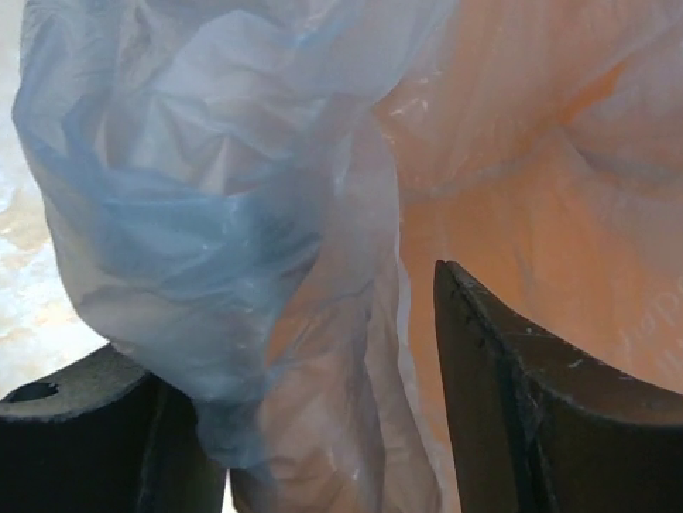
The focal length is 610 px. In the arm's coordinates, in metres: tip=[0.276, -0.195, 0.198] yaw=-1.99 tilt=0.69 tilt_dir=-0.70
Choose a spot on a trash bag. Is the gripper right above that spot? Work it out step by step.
Trash bag: pixel (654, 211)
Spot straight below the gripper: (262, 162)
Gap right in the image ≈ 0.152 m
Gap up in the image ≈ -0.008 m
Image right, in the arm's axes = (cos(yaw), sin(yaw)) = (cos(-1.99), sin(-1.99)) = (-0.407, -0.913)
Image up, in the arm's axes = (-sin(yaw), cos(yaw)) = (0.913, -0.407)
Move = gap right · image right + gap up · image up = 0.152 · (-0.407, -0.913) + (-0.008) · (0.913, -0.407) = (-0.069, -0.136) m
Goal = tip + move = (0.276, -0.195) + (-0.069, -0.136) = (0.207, -0.331) m
Length of the move = √((-0.069)² + (-0.136)²) = 0.153 m
Lined up (within 0.02 m)? 0.153 ≥ 0.02, so no
